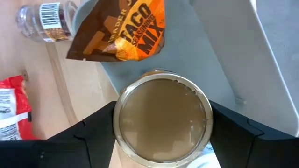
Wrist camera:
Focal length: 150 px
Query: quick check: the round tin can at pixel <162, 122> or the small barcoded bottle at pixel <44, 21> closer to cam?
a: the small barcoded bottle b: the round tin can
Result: b
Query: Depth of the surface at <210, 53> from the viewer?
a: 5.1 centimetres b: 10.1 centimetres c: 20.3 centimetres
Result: c
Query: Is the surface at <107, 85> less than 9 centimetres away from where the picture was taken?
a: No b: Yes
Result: a
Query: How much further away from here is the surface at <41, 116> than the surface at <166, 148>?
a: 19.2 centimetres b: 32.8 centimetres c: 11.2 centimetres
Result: c
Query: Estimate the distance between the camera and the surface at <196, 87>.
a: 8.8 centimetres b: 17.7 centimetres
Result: a
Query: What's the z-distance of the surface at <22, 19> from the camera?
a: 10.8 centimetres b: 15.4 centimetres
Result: b
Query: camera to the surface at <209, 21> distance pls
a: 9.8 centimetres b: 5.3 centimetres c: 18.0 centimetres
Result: c
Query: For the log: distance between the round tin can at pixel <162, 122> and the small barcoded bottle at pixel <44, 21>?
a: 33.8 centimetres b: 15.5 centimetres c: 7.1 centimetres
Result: b
